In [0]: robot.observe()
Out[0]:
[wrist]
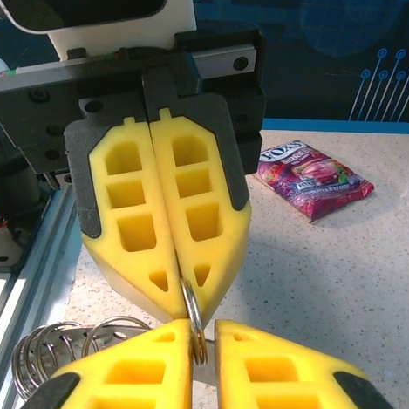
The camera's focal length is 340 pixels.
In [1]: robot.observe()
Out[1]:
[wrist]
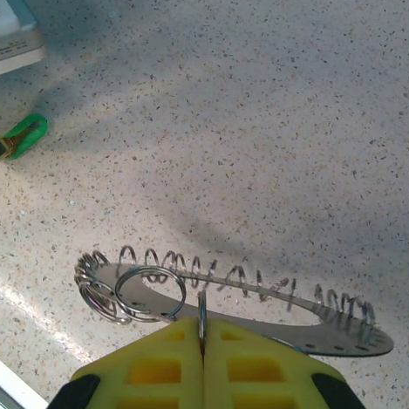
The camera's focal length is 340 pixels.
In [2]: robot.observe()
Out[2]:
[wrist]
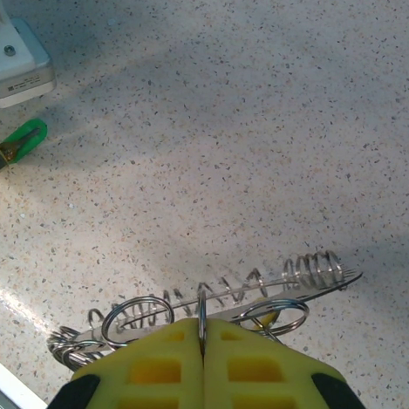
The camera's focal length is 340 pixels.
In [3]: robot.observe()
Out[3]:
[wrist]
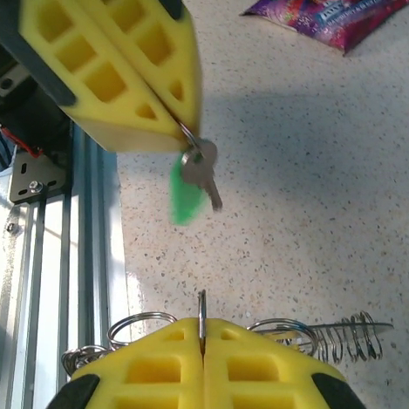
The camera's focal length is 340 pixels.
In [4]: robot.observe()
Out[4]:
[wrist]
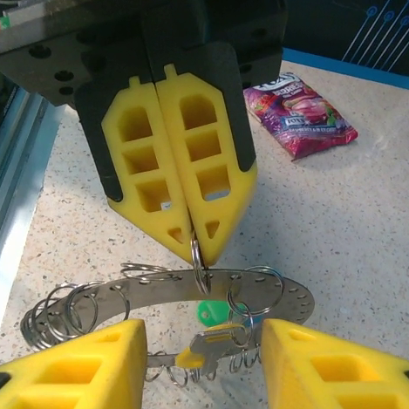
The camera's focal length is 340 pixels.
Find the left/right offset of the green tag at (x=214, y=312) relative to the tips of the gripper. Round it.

0.01 m right

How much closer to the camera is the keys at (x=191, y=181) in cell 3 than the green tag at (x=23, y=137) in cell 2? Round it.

0.16 m

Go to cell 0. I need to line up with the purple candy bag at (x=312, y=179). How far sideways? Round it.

0.15 m right

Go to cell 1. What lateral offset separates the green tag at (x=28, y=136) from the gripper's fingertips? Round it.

0.14 m left

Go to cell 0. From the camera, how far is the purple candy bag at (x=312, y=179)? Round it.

0.46 m

